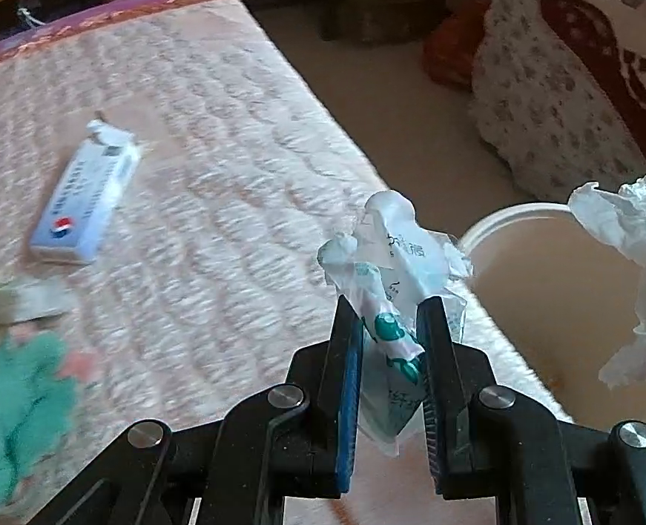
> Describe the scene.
A black two-fingered gripper holds a crumpled white plastic wrapper with green markings above a quilted, pale pink surface. A small blue and white box and a fuzzy teal item lie to the left, and a round whitish bin stands to the right. Patterned fabric is visible in the background.
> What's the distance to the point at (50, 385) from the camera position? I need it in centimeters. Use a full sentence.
The camera is separated from the point at (50, 385) by 20.2 cm.
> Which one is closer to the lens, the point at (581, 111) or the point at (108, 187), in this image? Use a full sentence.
In the depth comparison of the point at (581, 111) and the point at (108, 187), the closer one is the point at (108, 187).
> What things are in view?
Gripper, crumpled wrapper, small blue and white box, fuzzy teal item, quilted cover, bin, patterned fabric.
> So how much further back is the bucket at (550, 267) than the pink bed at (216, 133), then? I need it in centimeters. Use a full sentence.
Compared with the pink bed at (216, 133), the bucket at (550, 267) is farther from the lens by 10.1 cm.
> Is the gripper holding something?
Yes, a crumpled wrapper.
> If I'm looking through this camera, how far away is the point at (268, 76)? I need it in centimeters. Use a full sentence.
The z-distance from the camera to the point at (268, 76) is 41.5 cm.
